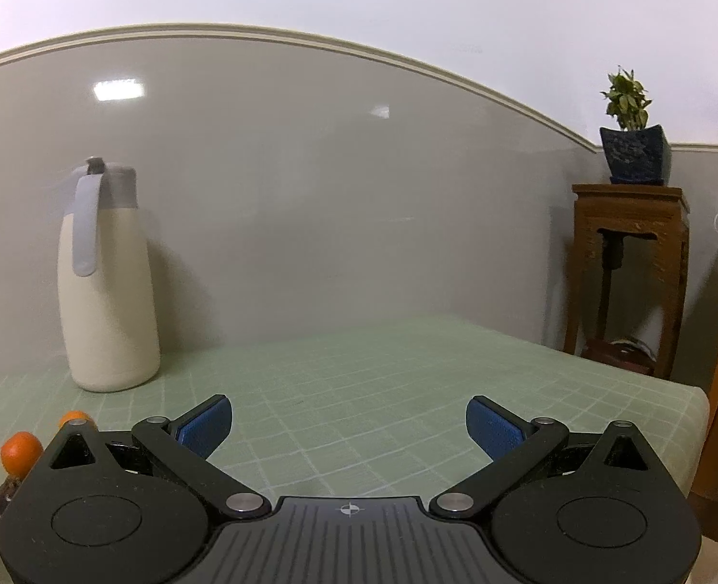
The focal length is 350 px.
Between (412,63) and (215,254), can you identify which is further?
(412,63)

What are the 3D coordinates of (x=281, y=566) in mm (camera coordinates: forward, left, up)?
(39, 11, -39)

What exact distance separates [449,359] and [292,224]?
31.7 cm

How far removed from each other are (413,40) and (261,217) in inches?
20.70

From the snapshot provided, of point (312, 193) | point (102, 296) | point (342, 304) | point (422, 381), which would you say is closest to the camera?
point (102, 296)

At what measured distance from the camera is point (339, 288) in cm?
61.3

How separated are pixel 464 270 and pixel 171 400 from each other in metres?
0.618

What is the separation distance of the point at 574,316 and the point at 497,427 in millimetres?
902

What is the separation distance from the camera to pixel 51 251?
0.382 metres

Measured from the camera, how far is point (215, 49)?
1.515 feet

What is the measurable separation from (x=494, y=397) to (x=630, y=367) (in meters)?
0.667

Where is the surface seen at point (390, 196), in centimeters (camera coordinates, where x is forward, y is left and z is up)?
(64.3, -5.8, 17.5)

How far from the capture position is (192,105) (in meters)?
0.462

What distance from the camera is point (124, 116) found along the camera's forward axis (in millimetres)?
412

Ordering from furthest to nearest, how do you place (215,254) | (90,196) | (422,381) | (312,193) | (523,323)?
(523,323)
(312,193)
(215,254)
(422,381)
(90,196)

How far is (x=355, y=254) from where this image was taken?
2.040ft

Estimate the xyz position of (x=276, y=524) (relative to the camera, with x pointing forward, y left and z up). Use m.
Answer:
(0.049, 0.013, -0.038)

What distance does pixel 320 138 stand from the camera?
56.8cm

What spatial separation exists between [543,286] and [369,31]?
0.779m

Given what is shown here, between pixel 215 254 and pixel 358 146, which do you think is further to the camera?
pixel 358 146

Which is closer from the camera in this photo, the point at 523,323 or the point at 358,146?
the point at 358,146

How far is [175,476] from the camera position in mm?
61

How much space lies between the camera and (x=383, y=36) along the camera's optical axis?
609 millimetres
